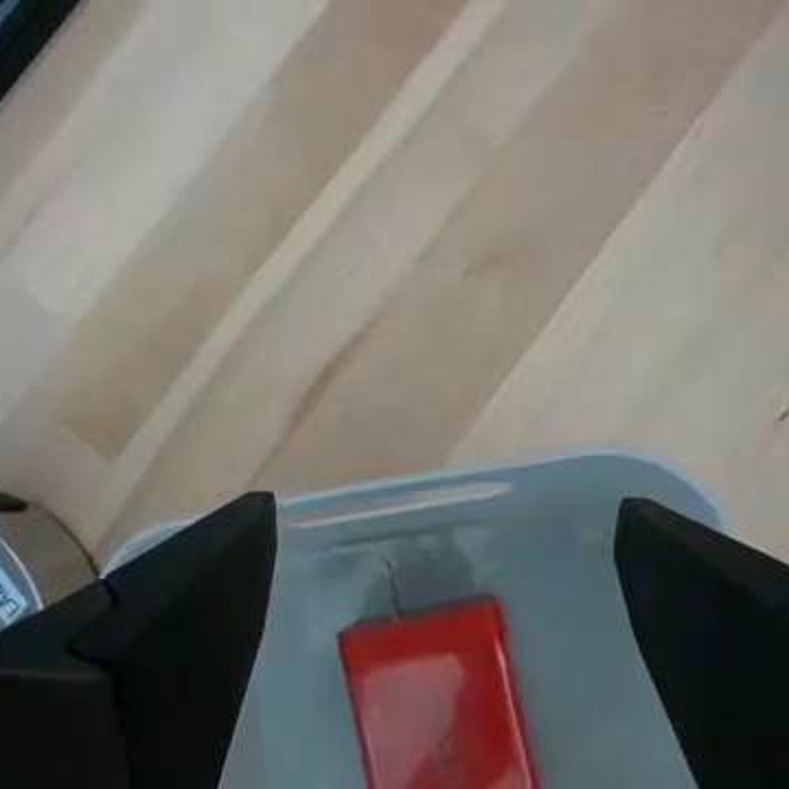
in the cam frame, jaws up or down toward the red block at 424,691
down
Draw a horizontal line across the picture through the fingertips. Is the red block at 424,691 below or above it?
below
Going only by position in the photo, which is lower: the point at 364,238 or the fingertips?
the fingertips
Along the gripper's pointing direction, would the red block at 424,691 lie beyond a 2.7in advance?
no
